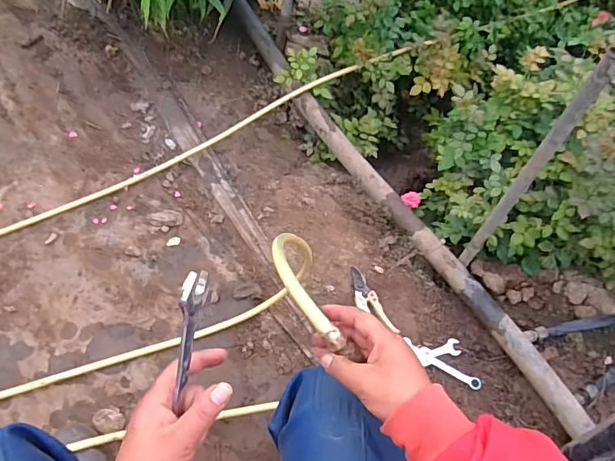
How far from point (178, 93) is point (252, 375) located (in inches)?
32.39

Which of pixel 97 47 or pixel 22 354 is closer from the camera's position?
pixel 22 354

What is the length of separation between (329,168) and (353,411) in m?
0.87

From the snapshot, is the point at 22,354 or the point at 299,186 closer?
the point at 22,354

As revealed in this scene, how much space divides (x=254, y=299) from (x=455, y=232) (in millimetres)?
517

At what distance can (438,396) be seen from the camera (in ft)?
1.25

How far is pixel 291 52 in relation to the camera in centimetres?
124.7

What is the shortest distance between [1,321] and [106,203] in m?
0.34

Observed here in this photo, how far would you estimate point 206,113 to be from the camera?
4.265 ft

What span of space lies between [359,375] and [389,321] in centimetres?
61.8

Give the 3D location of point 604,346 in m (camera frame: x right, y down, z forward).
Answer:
(0.612, 0.241, 0.980)

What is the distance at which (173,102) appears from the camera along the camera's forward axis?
4.280ft

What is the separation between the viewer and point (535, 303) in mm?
1025

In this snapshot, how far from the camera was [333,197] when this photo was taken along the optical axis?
1.21 m

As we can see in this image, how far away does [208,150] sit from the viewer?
4.008 feet

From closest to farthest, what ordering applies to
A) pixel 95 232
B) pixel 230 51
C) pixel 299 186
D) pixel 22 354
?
pixel 22 354, pixel 95 232, pixel 299 186, pixel 230 51

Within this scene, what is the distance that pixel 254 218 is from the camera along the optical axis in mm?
1130

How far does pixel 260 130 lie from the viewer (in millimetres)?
1312

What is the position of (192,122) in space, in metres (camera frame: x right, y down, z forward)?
(-0.319, -0.297, 1.276)

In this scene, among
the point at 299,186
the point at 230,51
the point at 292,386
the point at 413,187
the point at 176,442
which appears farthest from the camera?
the point at 413,187

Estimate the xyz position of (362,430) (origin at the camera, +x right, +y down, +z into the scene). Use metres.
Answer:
(0.054, 0.199, 0.465)

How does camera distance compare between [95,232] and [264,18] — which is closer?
[95,232]

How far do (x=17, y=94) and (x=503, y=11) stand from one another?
1.53 metres
